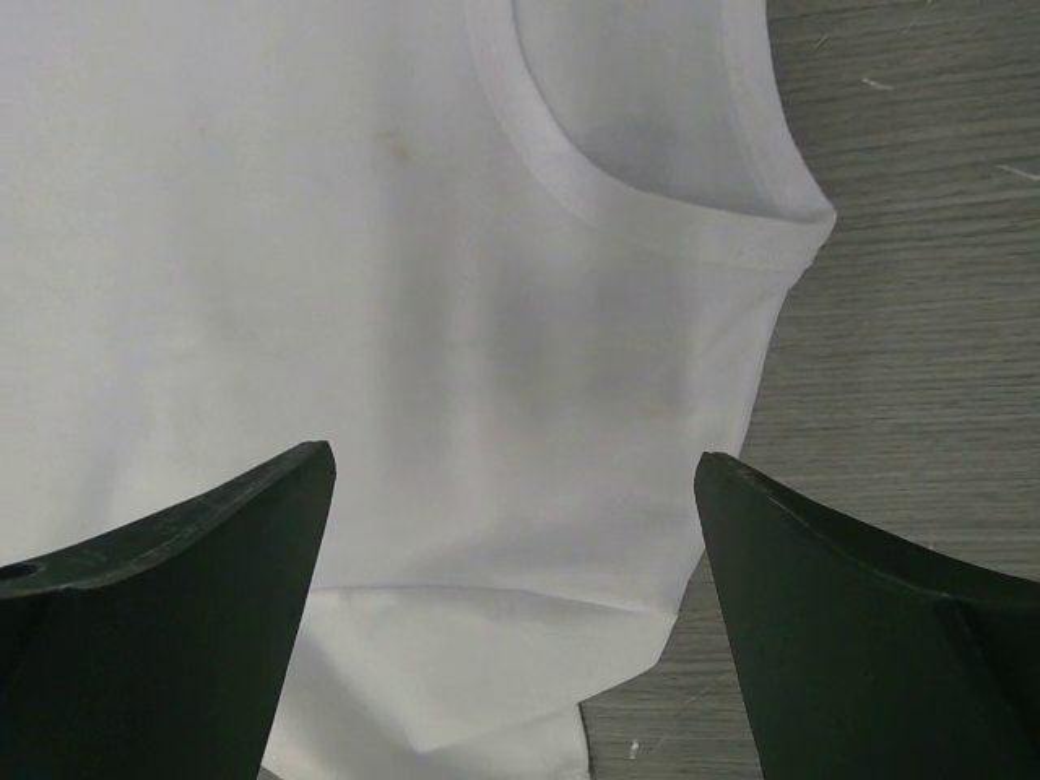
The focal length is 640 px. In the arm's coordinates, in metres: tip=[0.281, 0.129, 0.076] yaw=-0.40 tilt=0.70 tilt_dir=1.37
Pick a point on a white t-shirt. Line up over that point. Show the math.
White t-shirt: at (485, 244)
Spot straight below the gripper: (543, 410)
Error right in the image ≈ -0.019 m
Error up in the image ≈ 0.053 m
Image right, in the arm's axes = (cos(yaw), sin(yaw)) = (cos(-0.40), sin(-0.40)) = (0.921, -0.389)
Image up, in the arm's axes = (-sin(yaw), cos(yaw)) = (0.389, 0.921)
Move = error right * image right + error up * image up = -0.019 * (0.921, -0.389) + 0.053 * (0.389, 0.921) = (0.003, 0.056) m
New position = tip + move = (0.281, 0.129) + (0.003, 0.056) = (0.284, 0.185) m
Distance to move = sqrt(0.003^2 + 0.056^2) = 0.056 m
Already lined up (within 0.02 m)? 0.056 >= 0.02, so no
